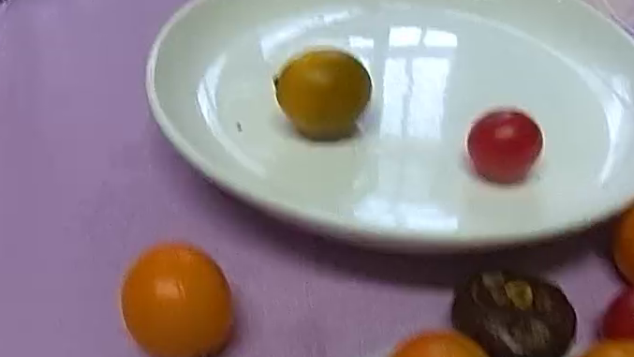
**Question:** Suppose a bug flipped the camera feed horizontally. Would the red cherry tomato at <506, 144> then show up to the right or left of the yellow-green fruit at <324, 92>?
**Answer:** Left

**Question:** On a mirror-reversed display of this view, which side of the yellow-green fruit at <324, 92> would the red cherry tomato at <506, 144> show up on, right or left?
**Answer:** Left

